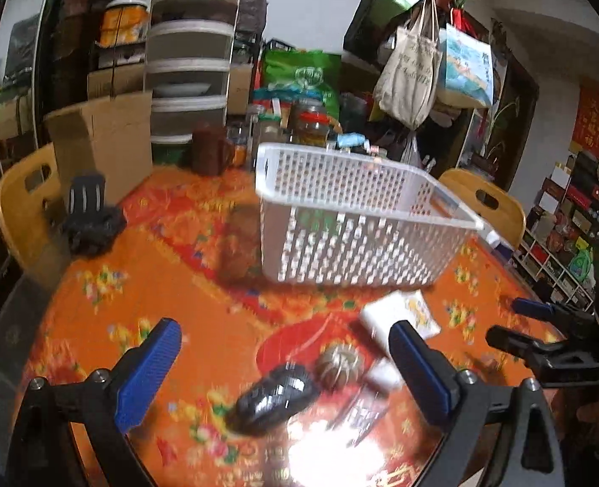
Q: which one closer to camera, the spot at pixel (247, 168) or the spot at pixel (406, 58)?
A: spot at pixel (247, 168)
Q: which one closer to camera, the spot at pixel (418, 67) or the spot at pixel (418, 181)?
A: spot at pixel (418, 181)
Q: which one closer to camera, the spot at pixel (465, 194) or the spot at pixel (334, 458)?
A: spot at pixel (334, 458)
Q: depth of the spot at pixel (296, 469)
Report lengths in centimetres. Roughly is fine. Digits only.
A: 15
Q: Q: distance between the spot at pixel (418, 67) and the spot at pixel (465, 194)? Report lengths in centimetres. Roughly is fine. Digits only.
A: 50
